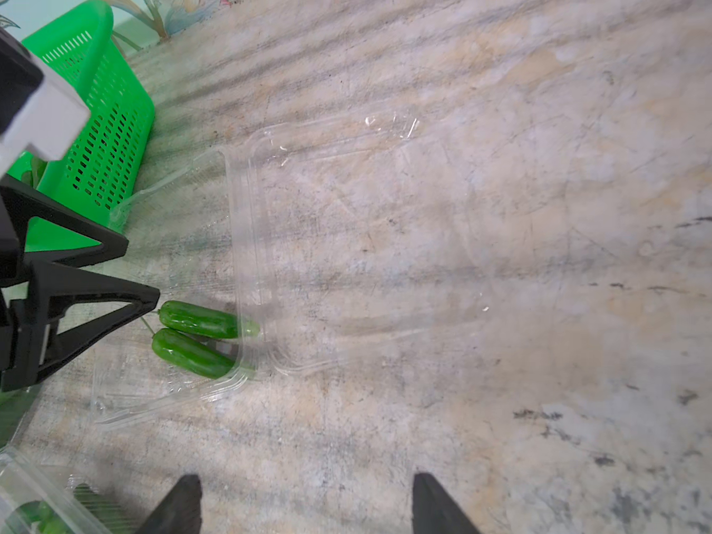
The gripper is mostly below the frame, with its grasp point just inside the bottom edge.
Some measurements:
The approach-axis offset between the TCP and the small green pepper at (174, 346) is 6.2 inches.
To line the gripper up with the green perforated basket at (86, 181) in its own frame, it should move 8.1 inches left and 1.3 inches up.
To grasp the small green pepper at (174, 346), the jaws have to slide left.
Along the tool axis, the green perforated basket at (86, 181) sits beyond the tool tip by 10.8 inches.
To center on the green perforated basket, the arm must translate left.
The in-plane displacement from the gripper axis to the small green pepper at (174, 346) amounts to 3.9 inches left and 2.3 inches down.
